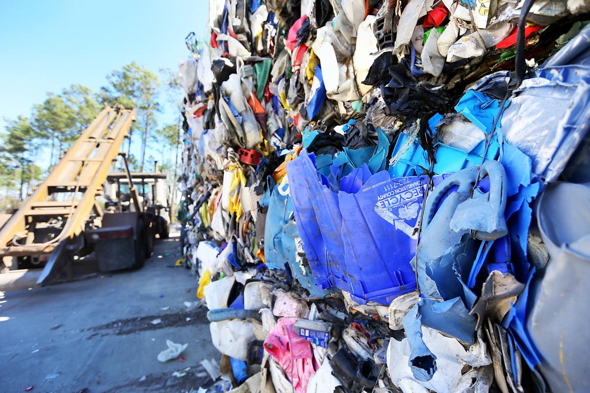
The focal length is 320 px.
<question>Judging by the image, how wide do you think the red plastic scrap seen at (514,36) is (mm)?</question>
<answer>41</answer>
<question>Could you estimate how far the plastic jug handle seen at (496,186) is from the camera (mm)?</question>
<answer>784</answer>
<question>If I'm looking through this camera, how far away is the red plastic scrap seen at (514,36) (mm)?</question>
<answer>900</answer>
